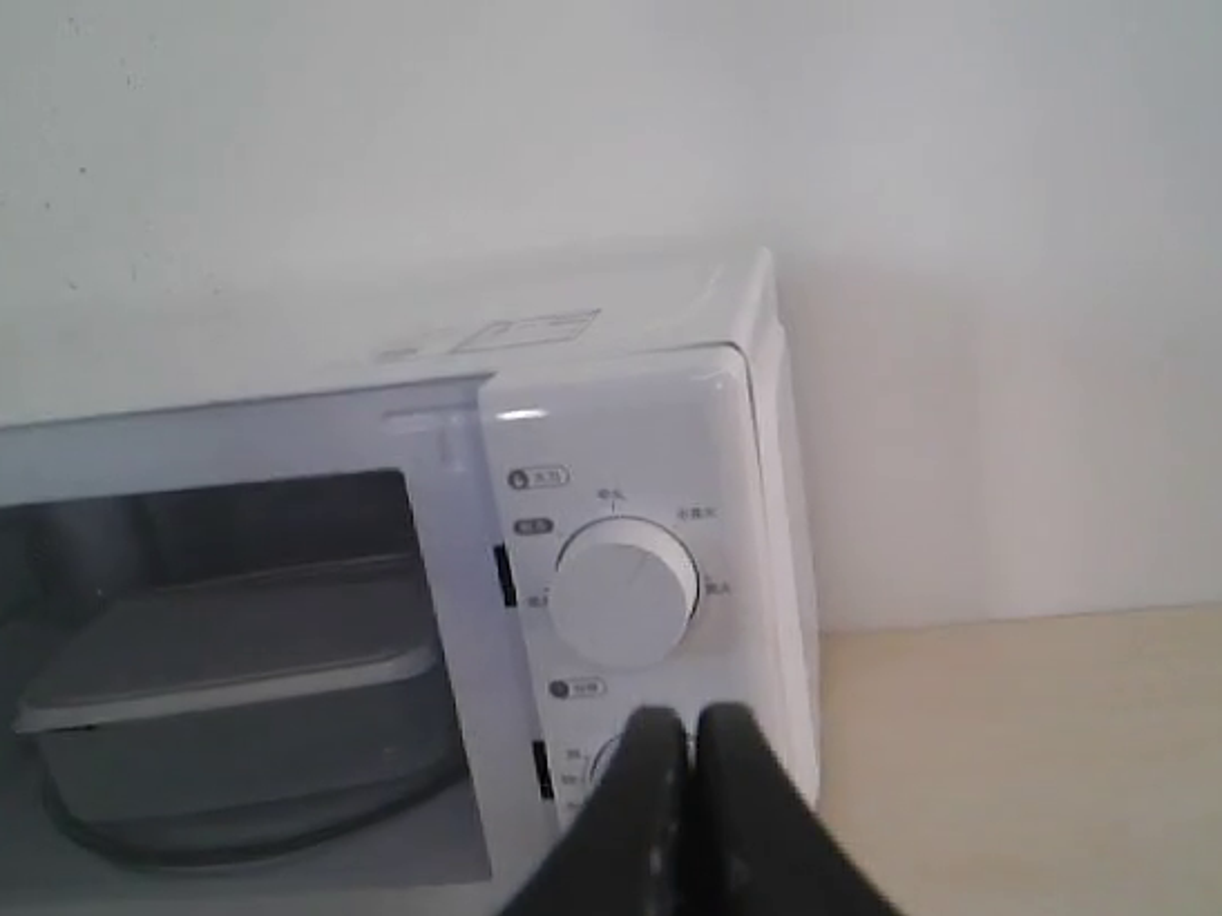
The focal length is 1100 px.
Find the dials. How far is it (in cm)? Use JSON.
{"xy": [626, 590], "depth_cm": 33.5}
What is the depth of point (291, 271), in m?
0.675
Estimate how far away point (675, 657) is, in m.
0.355
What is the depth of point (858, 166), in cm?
61.9
